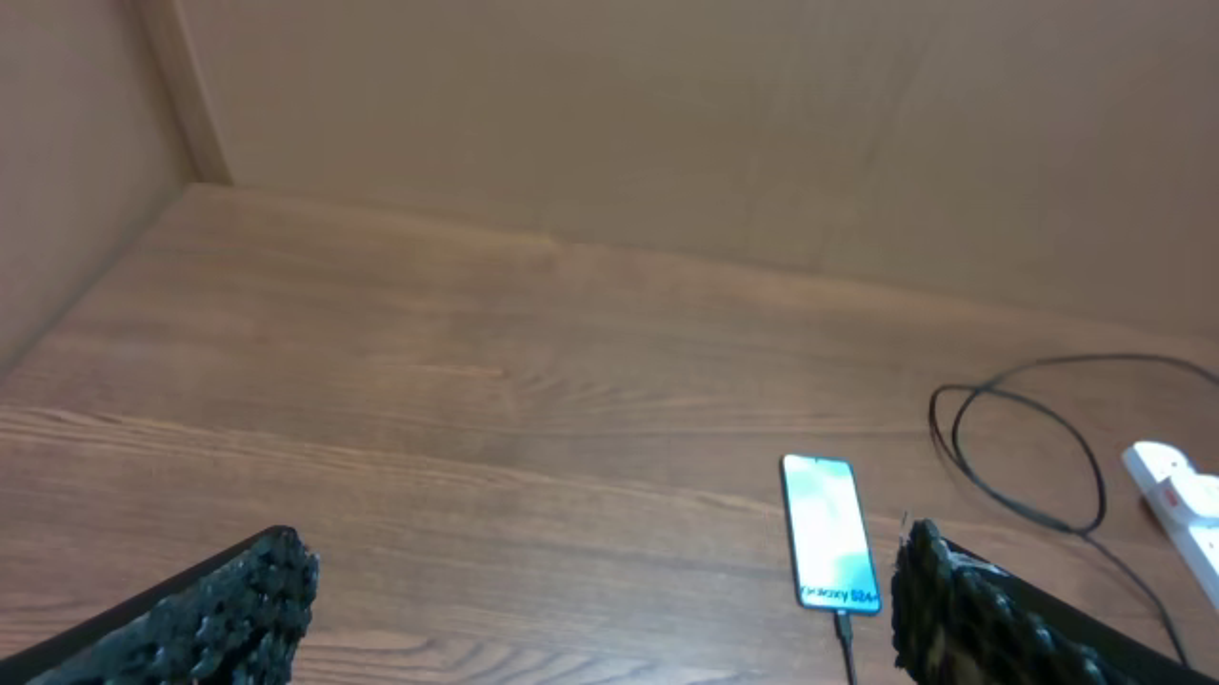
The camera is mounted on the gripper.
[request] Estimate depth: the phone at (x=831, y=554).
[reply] Depth: 58.5 cm.
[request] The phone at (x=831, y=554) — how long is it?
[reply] It comes to about 15.7 cm.
